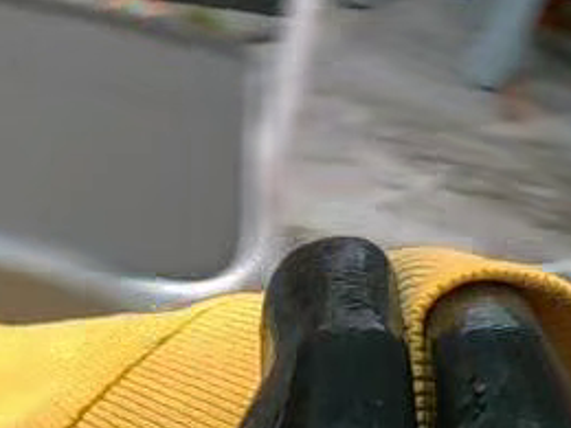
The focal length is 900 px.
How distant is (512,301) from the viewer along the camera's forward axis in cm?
8.4

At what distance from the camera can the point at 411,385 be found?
7.2 centimetres

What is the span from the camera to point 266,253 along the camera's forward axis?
62.2 cm

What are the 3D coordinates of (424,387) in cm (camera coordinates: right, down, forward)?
(1.2, 1.5, 7.5)

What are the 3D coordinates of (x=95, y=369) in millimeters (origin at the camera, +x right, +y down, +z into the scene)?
(-26, 22, 126)

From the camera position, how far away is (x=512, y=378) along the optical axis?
69mm

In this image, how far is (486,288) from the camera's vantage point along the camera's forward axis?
86mm

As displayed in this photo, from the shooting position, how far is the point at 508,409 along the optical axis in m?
0.065

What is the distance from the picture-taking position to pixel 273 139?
0.758 meters

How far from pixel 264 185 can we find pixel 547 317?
0.601m

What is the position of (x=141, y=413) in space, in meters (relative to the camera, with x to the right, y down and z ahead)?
(-0.018, 0.025, 0.114)

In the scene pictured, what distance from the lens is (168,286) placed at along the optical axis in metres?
0.559

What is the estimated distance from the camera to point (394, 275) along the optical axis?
0.302 ft
